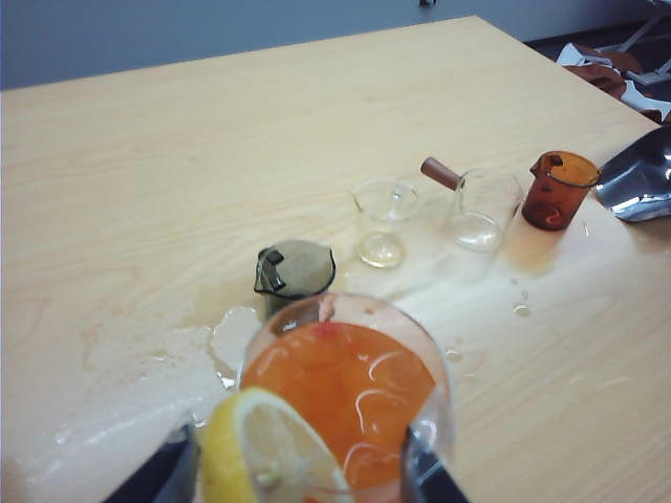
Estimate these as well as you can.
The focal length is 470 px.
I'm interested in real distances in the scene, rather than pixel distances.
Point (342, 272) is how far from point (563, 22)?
~297.5 centimetres
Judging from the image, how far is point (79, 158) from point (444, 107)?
~45.5 centimetres
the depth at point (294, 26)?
~186.7 centimetres
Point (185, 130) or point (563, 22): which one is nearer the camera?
Point (185, 130)
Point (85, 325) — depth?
~37.8 centimetres
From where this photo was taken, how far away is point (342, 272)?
~43.4 centimetres
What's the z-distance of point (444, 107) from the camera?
~65.1 centimetres
